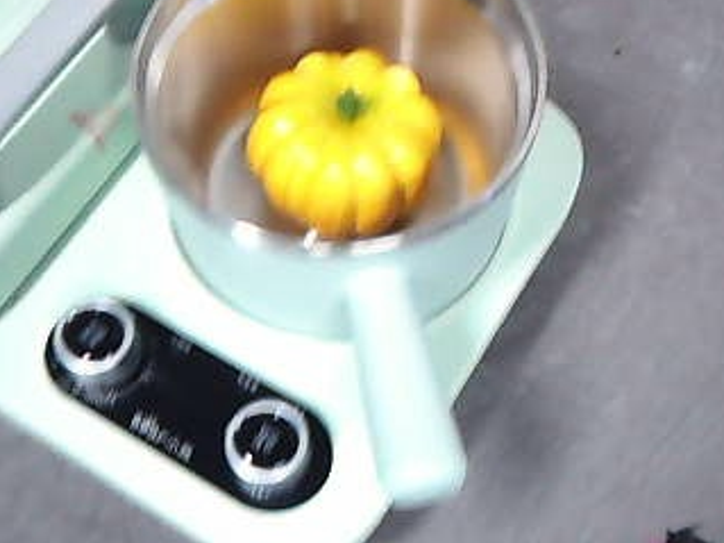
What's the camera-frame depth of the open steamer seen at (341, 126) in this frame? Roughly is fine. 41 cm.
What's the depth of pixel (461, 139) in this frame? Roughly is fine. 43 cm.
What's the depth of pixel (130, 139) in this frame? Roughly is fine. 46 cm.
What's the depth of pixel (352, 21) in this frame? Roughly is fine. 43 cm.
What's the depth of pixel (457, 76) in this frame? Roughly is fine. 42 cm.
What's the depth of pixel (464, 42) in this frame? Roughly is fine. 41 cm.
